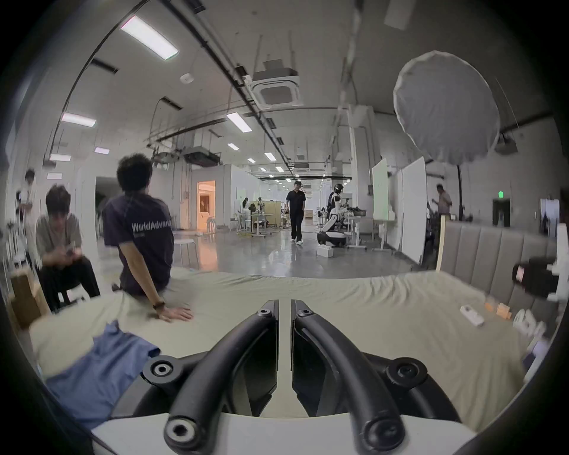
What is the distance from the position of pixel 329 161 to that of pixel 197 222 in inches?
254.80

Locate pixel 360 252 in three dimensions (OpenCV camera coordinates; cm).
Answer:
(165.9, 53.8, 343.6)

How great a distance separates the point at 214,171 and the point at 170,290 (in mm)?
7296

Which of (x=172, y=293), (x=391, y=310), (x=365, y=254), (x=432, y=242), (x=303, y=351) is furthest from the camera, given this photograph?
(x=432, y=242)

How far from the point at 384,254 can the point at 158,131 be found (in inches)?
359.26

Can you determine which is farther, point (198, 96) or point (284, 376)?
point (198, 96)

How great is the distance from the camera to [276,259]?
3.135 metres

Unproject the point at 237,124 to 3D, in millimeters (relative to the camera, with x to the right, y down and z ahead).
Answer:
(-1368, -3001, 4151)

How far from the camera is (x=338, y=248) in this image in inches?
151.51

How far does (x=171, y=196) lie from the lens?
639.7cm

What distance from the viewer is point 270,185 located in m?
7.489

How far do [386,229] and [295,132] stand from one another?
5.540m

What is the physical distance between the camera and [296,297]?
2.419 feet

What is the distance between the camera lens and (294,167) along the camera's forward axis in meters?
7.298

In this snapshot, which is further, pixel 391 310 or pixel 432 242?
pixel 432 242

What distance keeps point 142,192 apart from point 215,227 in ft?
20.583

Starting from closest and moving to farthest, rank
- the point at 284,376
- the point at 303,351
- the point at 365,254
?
the point at 303,351, the point at 284,376, the point at 365,254

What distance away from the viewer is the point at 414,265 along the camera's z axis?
230.9cm

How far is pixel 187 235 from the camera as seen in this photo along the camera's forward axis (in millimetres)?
5499

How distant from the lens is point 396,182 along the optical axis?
326.4cm

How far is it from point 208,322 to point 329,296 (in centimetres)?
53.9

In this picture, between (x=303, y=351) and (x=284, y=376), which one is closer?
(x=303, y=351)

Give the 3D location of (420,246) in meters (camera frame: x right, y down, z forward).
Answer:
(2.248, 0.299, 2.202)
